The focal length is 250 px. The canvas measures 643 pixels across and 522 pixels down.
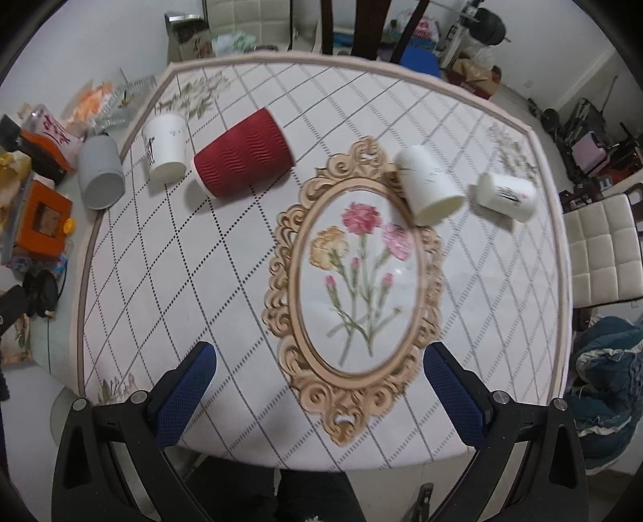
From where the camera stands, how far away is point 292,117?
1.053 feet

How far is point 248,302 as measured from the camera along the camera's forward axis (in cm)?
27.3

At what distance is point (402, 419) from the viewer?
0.26m

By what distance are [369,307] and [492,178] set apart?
10.18 inches

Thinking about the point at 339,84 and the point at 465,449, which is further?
the point at 339,84

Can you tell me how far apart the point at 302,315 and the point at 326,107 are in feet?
1.03

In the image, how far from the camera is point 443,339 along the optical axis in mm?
278

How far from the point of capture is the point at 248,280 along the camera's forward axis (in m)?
0.28

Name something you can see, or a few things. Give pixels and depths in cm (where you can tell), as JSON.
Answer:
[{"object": "padded chair", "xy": [603, 249]}, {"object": "grey ribbed cup", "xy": [99, 173]}, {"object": "red ribbed paper cup", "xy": [241, 155], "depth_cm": 23.7}, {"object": "patterned table mat", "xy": [201, 281], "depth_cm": 27.3}, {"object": "white printed cup", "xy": [165, 147], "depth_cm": 24.5}]

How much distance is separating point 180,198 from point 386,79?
16.53 inches

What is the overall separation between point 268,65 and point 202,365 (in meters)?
0.51

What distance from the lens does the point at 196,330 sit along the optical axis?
263 millimetres

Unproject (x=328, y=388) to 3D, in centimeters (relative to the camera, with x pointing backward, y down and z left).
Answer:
(-26.1, 13.3, -0.9)

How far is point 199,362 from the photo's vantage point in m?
0.09

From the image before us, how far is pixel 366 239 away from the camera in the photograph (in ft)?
0.96

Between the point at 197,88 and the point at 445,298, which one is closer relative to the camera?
the point at 445,298

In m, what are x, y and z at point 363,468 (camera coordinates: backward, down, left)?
(-0.242, 0.254, -0.057)

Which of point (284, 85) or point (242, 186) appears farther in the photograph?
point (284, 85)
